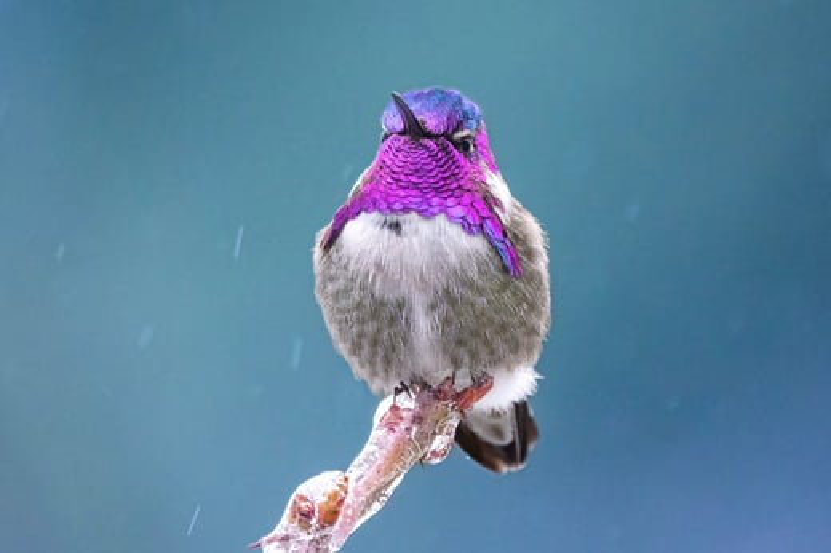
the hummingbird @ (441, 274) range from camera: 258 mm
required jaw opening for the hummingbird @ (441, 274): 37 mm
